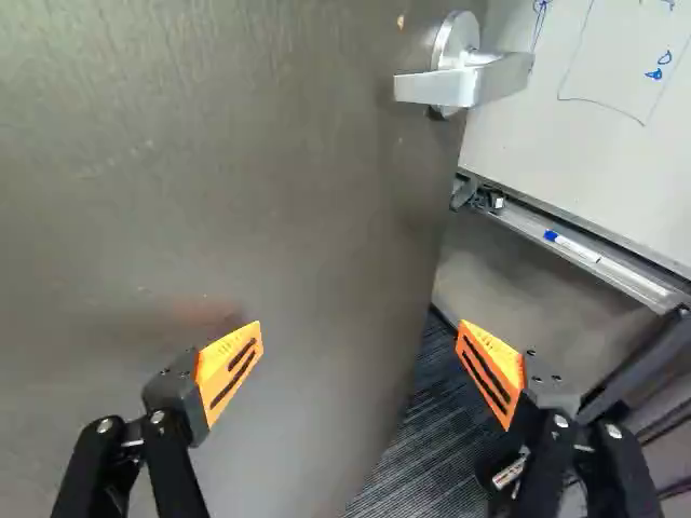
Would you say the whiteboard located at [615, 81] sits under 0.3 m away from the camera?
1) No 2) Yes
1

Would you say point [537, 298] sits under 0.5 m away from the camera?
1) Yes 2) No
2

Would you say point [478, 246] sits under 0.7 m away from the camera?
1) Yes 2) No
2

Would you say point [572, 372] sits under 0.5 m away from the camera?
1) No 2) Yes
1

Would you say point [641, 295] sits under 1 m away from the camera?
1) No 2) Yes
2

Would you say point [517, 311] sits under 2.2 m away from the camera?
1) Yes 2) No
1

